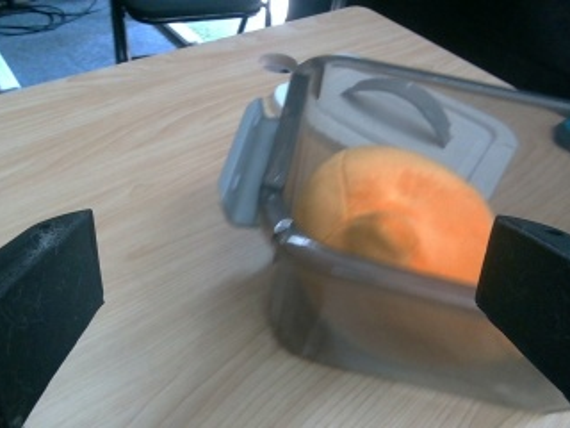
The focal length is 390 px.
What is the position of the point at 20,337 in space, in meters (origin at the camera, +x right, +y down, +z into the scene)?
(-0.042, 0.020, 0.057)

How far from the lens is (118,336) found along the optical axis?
237 mm

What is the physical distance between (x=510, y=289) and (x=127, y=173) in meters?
0.310

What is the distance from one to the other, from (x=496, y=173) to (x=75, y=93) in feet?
1.431

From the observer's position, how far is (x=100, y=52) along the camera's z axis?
5.044ft

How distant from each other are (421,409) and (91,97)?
1.311ft

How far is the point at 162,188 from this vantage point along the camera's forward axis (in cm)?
32.3

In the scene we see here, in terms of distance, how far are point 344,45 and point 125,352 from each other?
480mm

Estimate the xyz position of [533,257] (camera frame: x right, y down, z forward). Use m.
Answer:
(0.046, 0.008, 0.075)

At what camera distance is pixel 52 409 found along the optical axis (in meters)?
0.205

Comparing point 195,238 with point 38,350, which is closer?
point 38,350

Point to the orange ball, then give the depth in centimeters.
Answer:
(396,209), 18.4 centimeters

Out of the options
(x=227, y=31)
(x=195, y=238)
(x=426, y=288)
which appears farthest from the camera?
(x=227, y=31)

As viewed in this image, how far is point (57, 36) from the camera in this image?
157.7cm

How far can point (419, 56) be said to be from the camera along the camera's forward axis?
1.808ft

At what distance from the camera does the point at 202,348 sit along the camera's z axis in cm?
24.2

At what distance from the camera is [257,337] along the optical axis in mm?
253

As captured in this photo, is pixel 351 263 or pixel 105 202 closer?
pixel 351 263

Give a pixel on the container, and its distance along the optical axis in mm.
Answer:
[373,348], 217 mm
